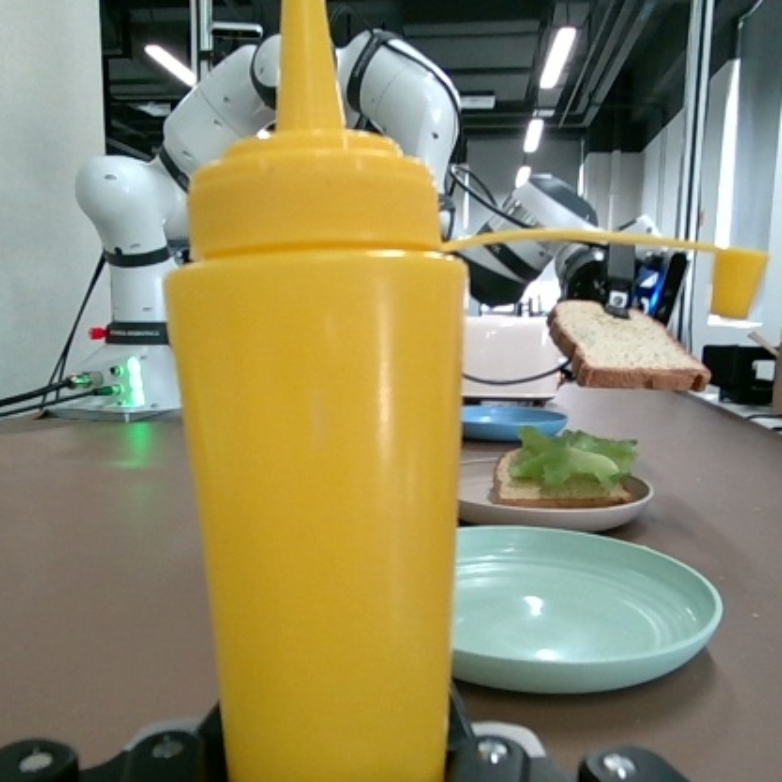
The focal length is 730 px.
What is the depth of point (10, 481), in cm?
71.0
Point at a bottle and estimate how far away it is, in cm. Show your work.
Location: (323, 484)
Edge pixels: (186, 427), (458, 427)
Span in the image = 458 − 186 = 272 px
Real span ≈ 4.2 cm
Depth = focal length × real span / span in the image = 730 × 4.2 / 272 = 11.3 cm
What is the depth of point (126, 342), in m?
1.15
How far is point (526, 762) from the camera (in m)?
0.12
